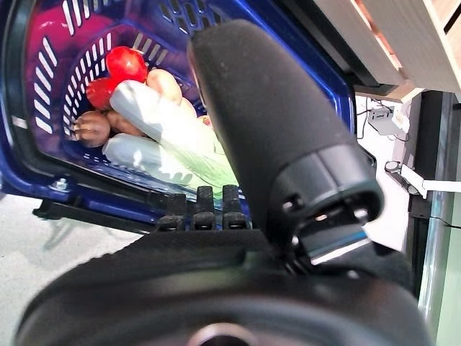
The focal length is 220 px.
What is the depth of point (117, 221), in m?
0.178
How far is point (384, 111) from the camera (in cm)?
93.0
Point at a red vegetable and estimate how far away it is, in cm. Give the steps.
Position in the image: (125, 64)
Opposite edges: (126, 47), (127, 79)
Span in the image = sqrt((127 - 126)^2 + (79 - 47)^2) = 32 px
True span: about 4.8 cm
Distance = focal length * true span / span in the image = 220 * 4.8 / 32 = 33.0 cm
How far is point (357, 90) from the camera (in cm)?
37.5
